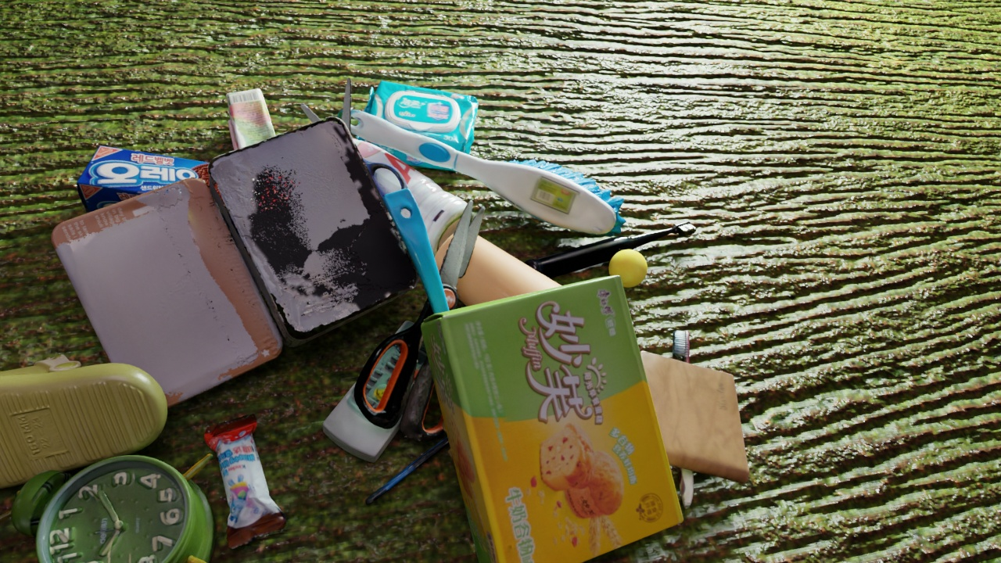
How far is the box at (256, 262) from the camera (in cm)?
63.0
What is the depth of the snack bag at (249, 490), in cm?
57.6
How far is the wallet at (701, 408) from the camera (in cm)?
65.7
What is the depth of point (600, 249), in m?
0.767
